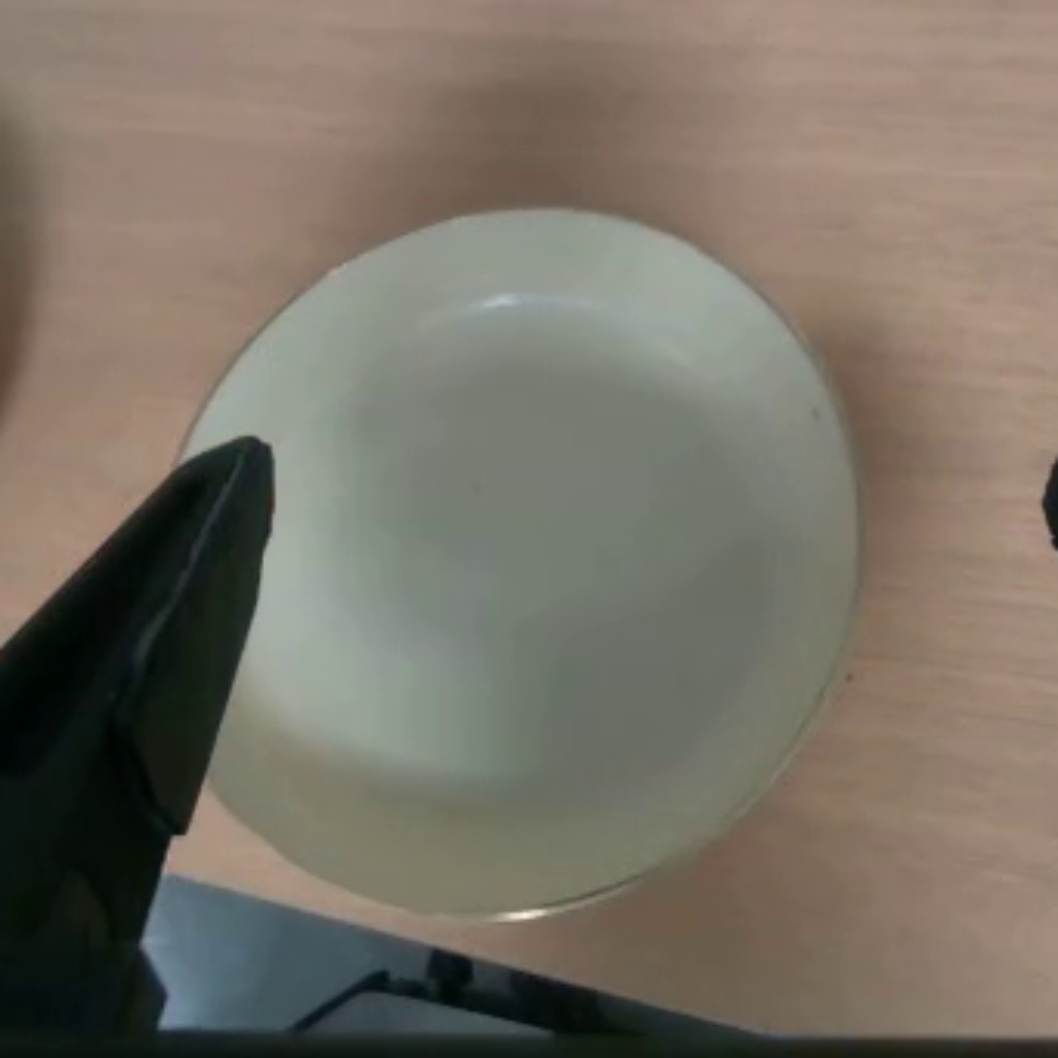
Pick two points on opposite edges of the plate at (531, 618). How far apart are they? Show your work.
Physical size ≈ 14.2 cm
Edges: (497, 215), (557, 911)
Size in pixels = √((557 − 497)² + (911 − 215)²) = 699 px
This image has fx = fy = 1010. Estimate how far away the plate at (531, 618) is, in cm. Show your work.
Depth = focal length × physical size ÷ size in pixels = 1010 × 14.2 ÷ 699 = 20.5 cm
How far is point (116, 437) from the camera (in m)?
0.25
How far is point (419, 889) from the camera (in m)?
0.18
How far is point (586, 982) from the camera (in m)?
0.18
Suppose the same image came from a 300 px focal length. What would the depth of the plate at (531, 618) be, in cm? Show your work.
Depth = focal length × physical size ÷ size in pixels = 300 × 14.2 ÷ 699 = 6.1 cm
